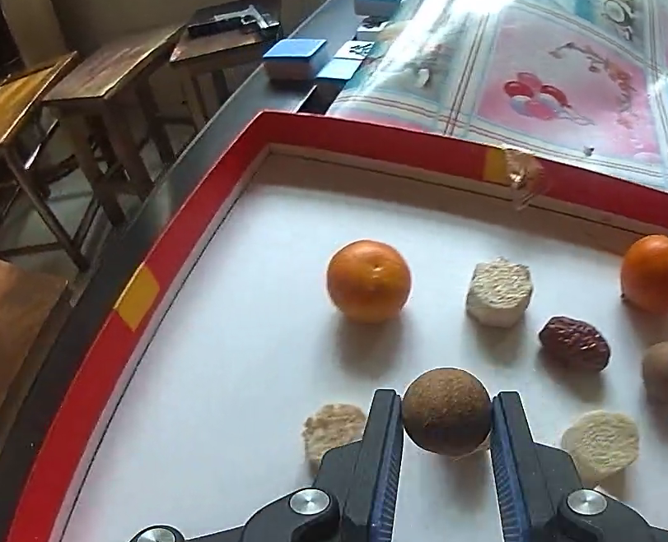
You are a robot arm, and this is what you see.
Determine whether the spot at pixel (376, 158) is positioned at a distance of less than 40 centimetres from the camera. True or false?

true

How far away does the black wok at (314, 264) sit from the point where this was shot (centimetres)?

I don't see any black wok in this image.

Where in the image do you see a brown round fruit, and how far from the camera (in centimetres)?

(446, 411), 10.9 centimetres

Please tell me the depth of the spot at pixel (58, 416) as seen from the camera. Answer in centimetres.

17.0 centimetres

